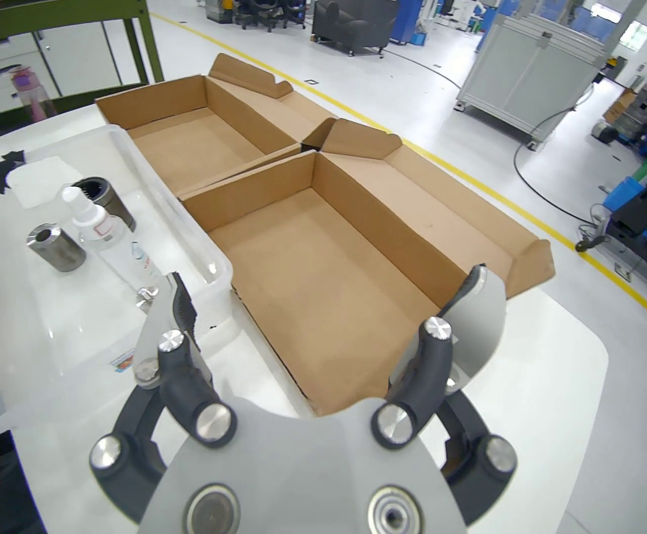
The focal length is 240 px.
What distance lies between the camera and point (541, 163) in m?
1.98

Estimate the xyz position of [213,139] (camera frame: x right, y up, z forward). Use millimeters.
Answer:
(-202, 232, 469)

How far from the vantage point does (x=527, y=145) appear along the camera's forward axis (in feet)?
6.90

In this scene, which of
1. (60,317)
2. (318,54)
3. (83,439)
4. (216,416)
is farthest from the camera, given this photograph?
(318,54)

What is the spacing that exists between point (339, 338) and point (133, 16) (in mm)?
898

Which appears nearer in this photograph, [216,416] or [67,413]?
[216,416]

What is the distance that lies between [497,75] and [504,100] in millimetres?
275

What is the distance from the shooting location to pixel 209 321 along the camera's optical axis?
0.25m

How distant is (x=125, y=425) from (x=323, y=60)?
365.5 centimetres

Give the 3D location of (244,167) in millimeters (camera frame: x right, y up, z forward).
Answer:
(-99, 125, 333)

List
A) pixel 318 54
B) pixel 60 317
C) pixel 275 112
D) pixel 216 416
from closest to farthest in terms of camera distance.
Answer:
1. pixel 216 416
2. pixel 60 317
3. pixel 275 112
4. pixel 318 54

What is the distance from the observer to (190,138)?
46.4cm

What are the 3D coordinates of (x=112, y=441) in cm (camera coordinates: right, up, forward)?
(-5.7, -5.1, 6.3)

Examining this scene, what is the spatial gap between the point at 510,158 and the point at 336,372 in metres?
2.60

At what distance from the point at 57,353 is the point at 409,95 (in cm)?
322.1

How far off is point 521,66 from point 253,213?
300.5cm

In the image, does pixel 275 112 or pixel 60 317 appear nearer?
pixel 60 317

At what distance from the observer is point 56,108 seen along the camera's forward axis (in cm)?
78.8

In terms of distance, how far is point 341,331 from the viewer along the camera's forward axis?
0.29m

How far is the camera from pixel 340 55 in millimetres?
3055

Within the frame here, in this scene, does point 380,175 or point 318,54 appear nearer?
point 380,175

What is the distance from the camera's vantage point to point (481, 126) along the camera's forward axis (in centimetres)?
231.9

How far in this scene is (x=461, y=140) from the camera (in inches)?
80.63
